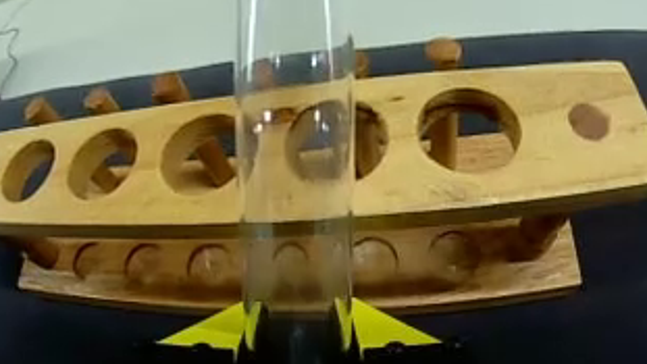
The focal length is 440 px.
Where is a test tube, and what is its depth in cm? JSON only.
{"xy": [294, 161], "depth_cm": 8.1}
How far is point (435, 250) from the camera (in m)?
0.15
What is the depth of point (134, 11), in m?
1.73
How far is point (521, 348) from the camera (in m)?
0.13
